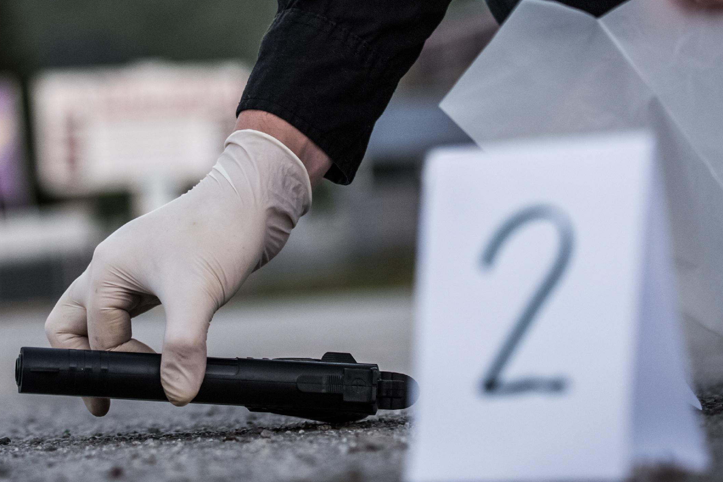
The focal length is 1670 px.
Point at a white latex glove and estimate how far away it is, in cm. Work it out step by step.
Location: (186, 262)
Opposite edges: (85, 401), (295, 155)
Size in the image = √((295 - 85)² + (401 - 155)²) = 323 px
Physical size ≈ 15.9 cm
Depth = focal length · physical size / size in the image = 1670 · 15.9 / 323 = 82.2 cm
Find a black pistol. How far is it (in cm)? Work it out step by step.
Location: (223, 380)
Opposite edges: (16, 370), (416, 394)
Size in the image = √((416 - 16)² + (394 - 370)²) = 401 px
Physical size ≈ 19.6 cm
Depth = focal length · physical size / size in the image = 1670 · 19.6 / 401 = 81.6 cm
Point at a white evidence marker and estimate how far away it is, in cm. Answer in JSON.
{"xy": [548, 319], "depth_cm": 62.0}
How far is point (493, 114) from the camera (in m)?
0.767
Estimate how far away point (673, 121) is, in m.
0.718
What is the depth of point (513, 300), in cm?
62.8
